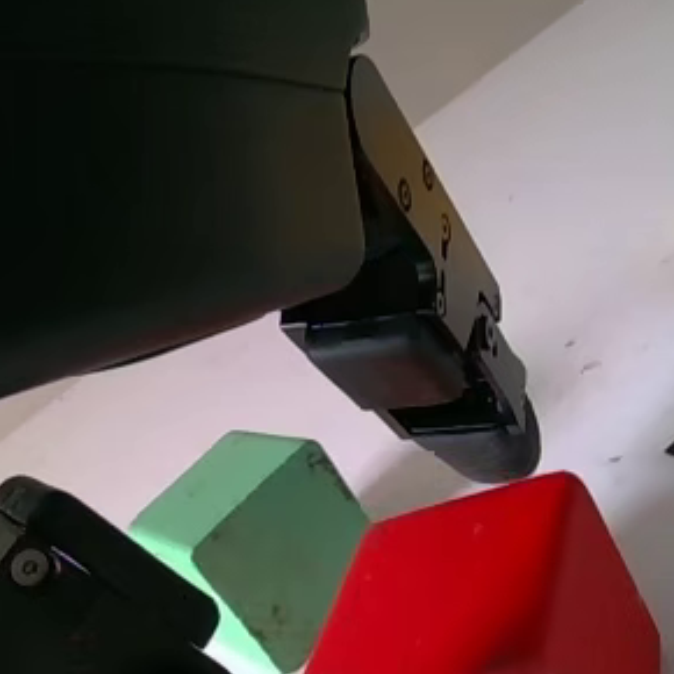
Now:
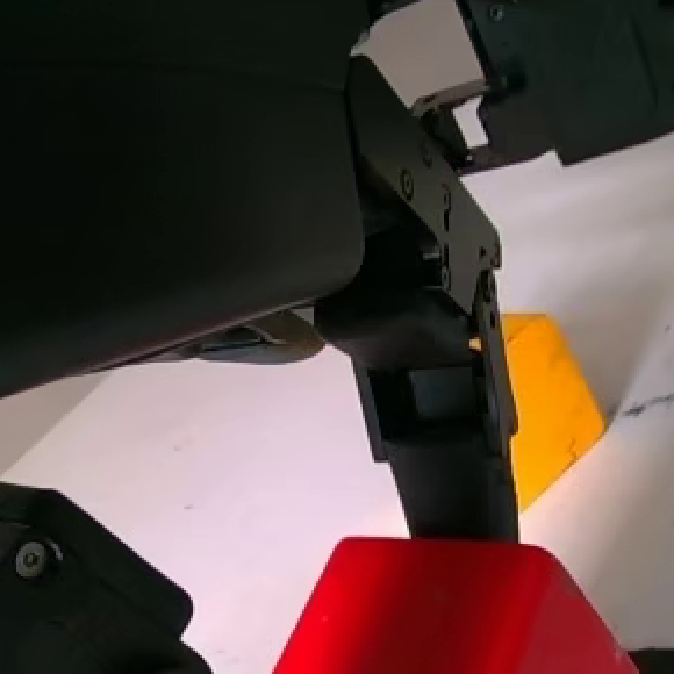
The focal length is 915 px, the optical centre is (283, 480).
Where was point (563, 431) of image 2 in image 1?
out of view
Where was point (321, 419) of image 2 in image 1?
[662, 118]
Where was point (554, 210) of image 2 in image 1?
out of view
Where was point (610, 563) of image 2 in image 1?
out of view
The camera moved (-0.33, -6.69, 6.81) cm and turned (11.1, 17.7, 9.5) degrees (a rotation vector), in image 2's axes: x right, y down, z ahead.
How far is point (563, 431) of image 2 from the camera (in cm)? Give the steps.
Match in image 1: out of view, so can't triangulate
Depth: about 27.1 cm
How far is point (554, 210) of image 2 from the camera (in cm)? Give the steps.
Match in image 1: out of view, so can't triangulate
Depth: about 42.8 cm
